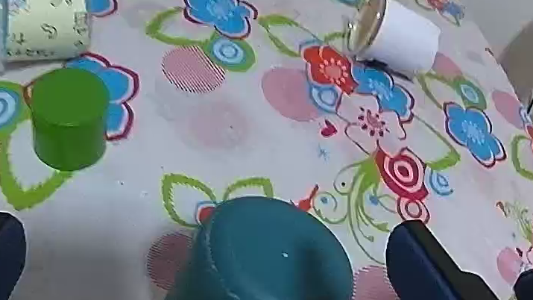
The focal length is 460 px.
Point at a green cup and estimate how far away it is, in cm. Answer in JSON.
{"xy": [68, 118], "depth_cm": 26.2}
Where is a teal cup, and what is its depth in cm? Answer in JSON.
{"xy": [254, 287], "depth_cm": 14.6}
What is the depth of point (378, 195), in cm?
32.5
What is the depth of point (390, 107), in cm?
40.0
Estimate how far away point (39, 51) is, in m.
0.32
